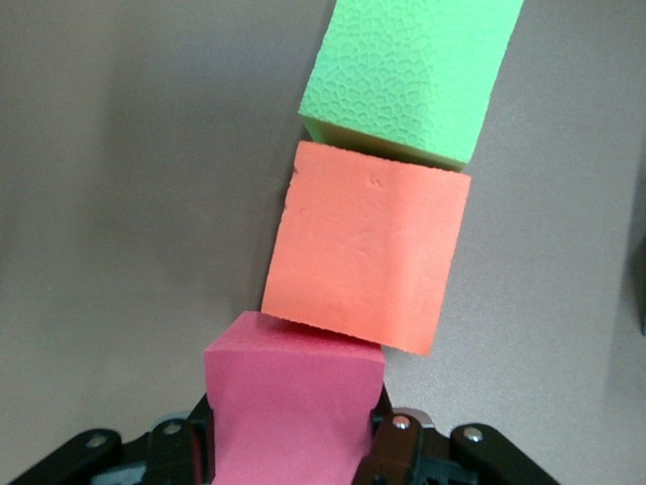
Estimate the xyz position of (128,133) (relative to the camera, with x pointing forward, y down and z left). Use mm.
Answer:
(199, -57, 101)

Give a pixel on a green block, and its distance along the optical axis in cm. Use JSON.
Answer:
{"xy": [414, 72], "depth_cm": 13.0}

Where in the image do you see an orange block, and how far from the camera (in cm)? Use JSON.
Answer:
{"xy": [367, 259], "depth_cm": 13.0}

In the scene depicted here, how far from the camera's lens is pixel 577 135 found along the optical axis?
0.594 feet

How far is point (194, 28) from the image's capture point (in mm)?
198

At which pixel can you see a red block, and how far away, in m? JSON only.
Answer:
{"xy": [293, 414], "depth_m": 0.121}

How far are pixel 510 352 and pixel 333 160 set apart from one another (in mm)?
124

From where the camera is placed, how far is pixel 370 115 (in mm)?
131

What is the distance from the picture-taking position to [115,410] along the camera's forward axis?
196 millimetres

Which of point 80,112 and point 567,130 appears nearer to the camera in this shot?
point 567,130

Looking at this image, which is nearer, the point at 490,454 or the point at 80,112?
the point at 490,454

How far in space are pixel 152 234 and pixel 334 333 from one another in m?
0.113

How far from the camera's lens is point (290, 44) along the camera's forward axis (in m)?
0.193

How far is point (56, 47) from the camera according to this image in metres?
0.204

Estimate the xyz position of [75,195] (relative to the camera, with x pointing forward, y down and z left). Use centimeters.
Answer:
(20.1, -2.5, 13.0)

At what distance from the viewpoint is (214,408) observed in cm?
12.4

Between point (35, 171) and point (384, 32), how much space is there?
0.189 metres

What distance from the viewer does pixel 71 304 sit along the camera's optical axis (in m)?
0.199

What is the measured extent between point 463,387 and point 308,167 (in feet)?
0.414
